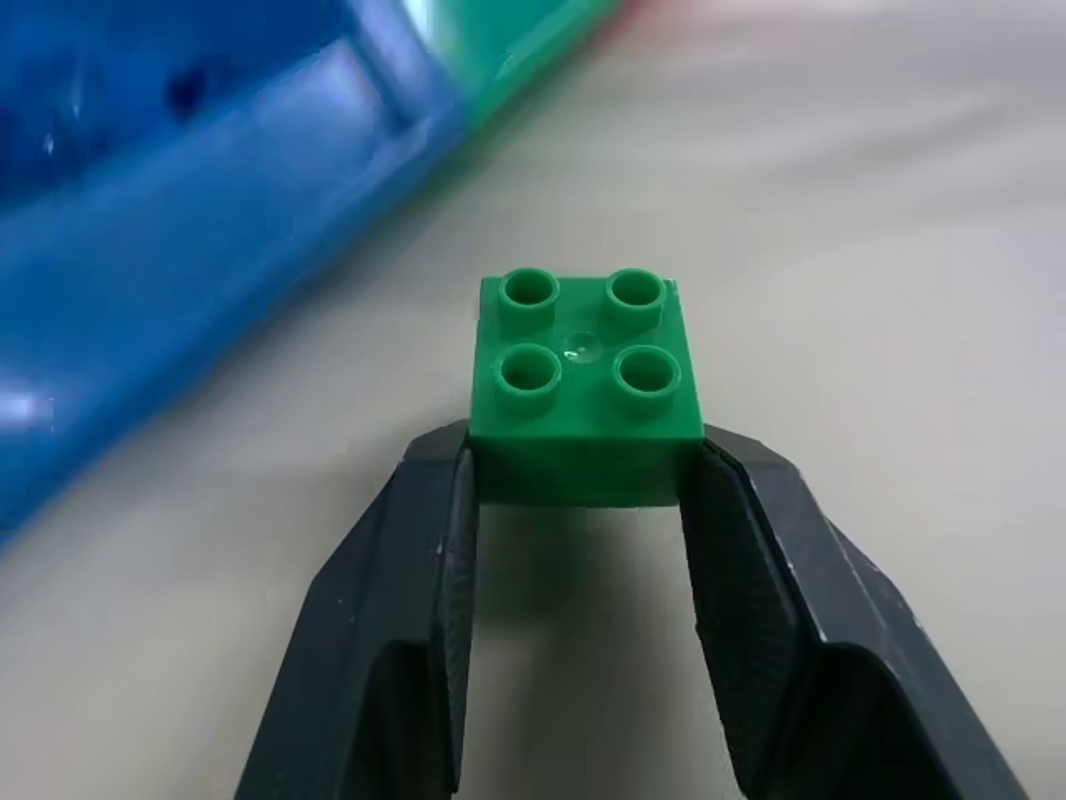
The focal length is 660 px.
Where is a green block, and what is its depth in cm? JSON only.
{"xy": [582, 387], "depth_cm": 9.3}
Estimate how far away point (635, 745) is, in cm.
8.1
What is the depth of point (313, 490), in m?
0.104
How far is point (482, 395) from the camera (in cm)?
9.3
